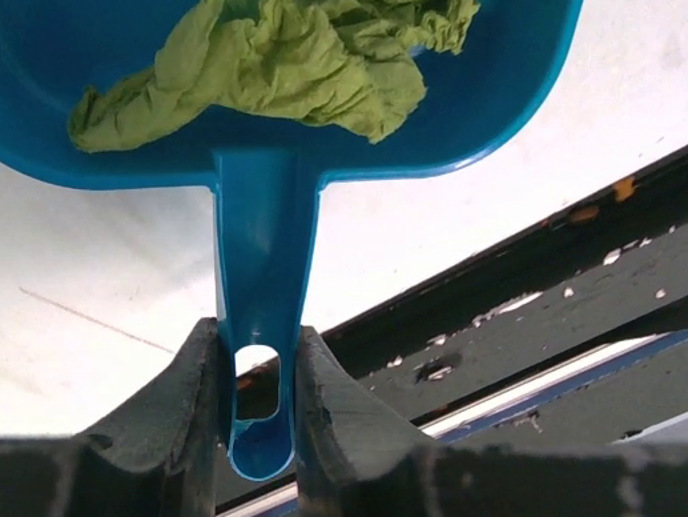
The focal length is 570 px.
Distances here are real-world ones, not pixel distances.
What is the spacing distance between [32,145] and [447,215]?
0.118 meters

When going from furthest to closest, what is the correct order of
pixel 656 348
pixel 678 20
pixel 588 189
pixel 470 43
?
pixel 656 348, pixel 588 189, pixel 678 20, pixel 470 43

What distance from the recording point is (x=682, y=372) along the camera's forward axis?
0.252m

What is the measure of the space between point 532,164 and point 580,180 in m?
0.019

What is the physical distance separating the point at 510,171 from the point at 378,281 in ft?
0.167

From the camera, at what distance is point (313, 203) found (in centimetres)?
11.4

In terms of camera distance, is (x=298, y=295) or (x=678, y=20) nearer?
(x=298, y=295)

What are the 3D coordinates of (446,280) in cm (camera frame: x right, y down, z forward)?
(3.4, 0.7, 19.8)

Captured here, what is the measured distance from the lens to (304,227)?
4.60 inches

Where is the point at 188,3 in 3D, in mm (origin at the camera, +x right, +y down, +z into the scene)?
(-32, -52, 115)

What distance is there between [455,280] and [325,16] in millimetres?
119

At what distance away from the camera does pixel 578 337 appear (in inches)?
8.94

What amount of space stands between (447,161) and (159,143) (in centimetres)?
5.8

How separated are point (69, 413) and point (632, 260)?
0.201 meters

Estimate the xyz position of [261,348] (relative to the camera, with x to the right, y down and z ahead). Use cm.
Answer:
(-2.0, 2.2, 13.7)

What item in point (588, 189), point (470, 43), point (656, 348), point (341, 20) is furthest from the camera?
point (656, 348)

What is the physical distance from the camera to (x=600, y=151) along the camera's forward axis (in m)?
0.176

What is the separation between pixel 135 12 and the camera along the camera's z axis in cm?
11.3

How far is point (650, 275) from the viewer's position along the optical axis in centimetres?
21.4

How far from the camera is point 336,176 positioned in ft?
0.368

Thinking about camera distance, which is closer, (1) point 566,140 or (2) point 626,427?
(1) point 566,140

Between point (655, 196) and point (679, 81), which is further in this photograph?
point (655, 196)

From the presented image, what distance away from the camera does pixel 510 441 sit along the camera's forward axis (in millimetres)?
255
